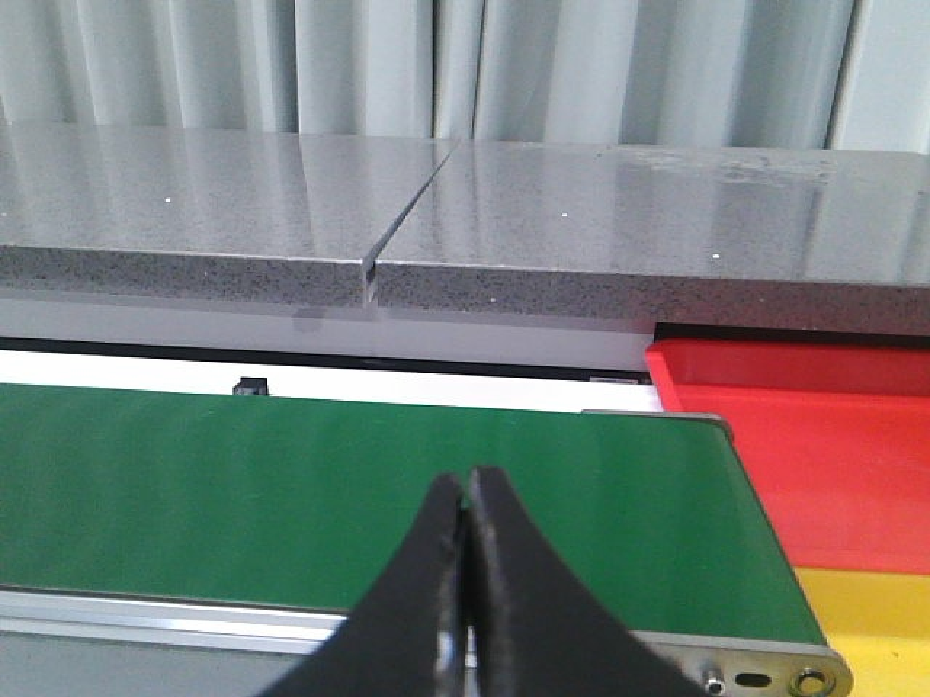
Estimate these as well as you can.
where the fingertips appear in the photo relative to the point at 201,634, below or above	Above.
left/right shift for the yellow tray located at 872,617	Right 18.7 centimeters.
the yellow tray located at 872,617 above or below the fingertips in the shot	Below.
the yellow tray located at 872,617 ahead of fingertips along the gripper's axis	17.1 centimeters.
